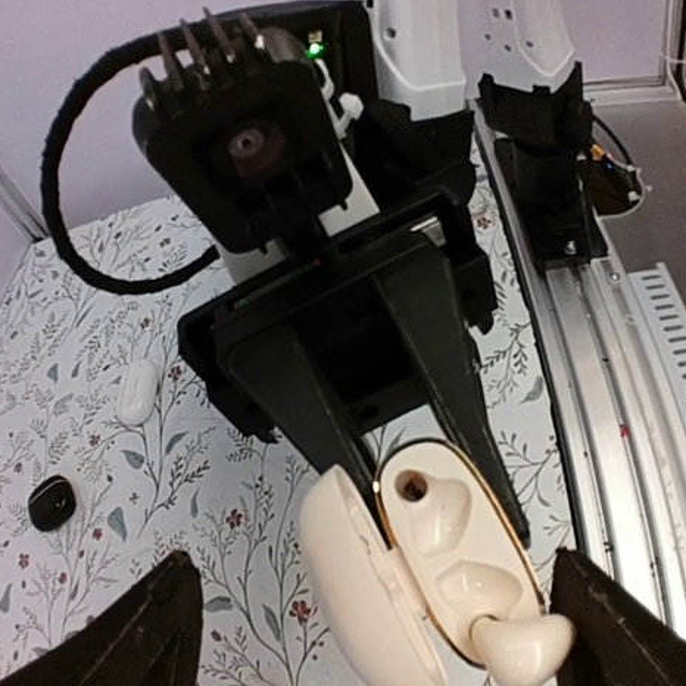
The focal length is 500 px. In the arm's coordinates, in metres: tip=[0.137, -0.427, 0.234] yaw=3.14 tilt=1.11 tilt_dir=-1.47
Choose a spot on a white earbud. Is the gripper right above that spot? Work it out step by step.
White earbud: at (523, 652)
Going straight down, the gripper lands at: (375, 580)
Error right in the picture ≈ 0.028 m
Error up in the picture ≈ -0.018 m
Picture right, in the arm's axes = (cos(yaw), sin(yaw)) = (cos(3.14), sin(3.14)) = (-1.000, 0.002)
Picture up, in the arm's axes = (-sin(yaw), cos(yaw)) = (-0.002, -1.000)
Move = error right · picture right + error up · picture up = 0.028 · (-1.000, 0.002) + (-0.018) · (-0.002, -1.000) = (-0.028, 0.018) m
New position = tip + move = (0.137, -0.427) + (-0.028, 0.018) = (0.109, -0.409) m
Length of the move = √((-0.028)² + 0.018²) = 0.033 m
Lined up (within 0.02 m)? 0.033 ≥ 0.02, so no
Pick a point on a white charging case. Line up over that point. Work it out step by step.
White charging case: at (455, 567)
Going straight down, the gripper lands at: (375, 580)
Error right in the picture ≈ 0.016 m
Error up in the picture ≈ 0.002 m
Picture right, in the arm's axes = (cos(yaw), sin(yaw)) = (cos(3.14), sin(3.14)) = (-1.000, 0.002)
Picture up, in the arm's axes = (-sin(yaw), cos(yaw)) = (-0.002, -1.000)
Move = error right · picture right + error up · picture up = 0.016 · (-1.000, 0.002) + 0.002 · (-0.002, -1.000) = (-0.016, -0.002) m
New position = tip + move = (0.137, -0.427) + (-0.016, -0.002) = (0.121, -0.429) m
Length of the move = √((-0.016)² + (-0.002)²) = 0.016 m
Lined up already (within 0.02 m)? 0.016 < 0.02, so yes
